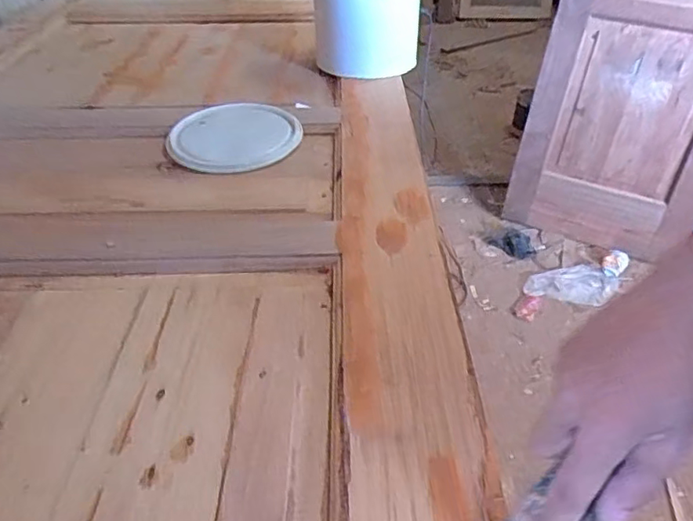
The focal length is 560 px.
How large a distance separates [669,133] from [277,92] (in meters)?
1.470

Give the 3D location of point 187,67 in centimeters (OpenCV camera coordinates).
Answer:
(-29.2, -35.4, 103.3)

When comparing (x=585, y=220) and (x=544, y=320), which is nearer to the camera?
(x=544, y=320)

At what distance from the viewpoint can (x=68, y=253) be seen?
0.577 meters

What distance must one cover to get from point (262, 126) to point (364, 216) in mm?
272

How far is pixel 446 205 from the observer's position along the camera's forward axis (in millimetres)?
2263

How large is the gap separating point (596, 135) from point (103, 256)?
1.790 meters

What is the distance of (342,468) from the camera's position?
1.223 feet

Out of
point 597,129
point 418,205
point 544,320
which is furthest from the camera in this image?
point 597,129

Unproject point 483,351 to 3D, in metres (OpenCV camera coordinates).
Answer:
(0.394, 0.263, 1.617)

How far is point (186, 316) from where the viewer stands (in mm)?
499

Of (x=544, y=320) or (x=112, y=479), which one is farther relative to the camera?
(x=544, y=320)

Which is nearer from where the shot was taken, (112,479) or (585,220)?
(112,479)

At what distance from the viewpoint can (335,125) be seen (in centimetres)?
79.2

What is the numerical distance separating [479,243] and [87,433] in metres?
1.762

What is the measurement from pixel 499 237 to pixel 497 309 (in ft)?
1.319

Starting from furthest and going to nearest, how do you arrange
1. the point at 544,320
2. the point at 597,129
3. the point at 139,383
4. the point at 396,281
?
the point at 597,129
the point at 544,320
the point at 396,281
the point at 139,383

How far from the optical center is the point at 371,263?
54.4cm

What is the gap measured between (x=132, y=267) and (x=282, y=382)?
21.8 cm

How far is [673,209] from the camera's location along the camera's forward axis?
1890 millimetres

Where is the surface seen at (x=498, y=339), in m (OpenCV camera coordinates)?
(0.449, 0.232, 1.655)

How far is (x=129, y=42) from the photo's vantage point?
1.156m

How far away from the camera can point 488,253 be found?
78.94 inches
